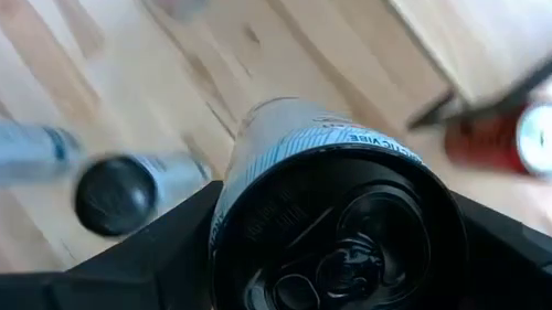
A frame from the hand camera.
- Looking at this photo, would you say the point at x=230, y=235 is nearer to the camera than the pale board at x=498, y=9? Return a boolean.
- True
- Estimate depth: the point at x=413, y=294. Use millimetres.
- I'd say 76 mm.
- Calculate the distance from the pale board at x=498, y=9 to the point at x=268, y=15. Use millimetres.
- Somewhere around 229 mm.
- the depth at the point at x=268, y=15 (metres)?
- About 0.386 m.
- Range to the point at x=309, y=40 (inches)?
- It's roughly 15.1 in from the lens.
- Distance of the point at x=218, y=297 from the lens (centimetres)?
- Roughly 7.4 cm from the viewpoint.
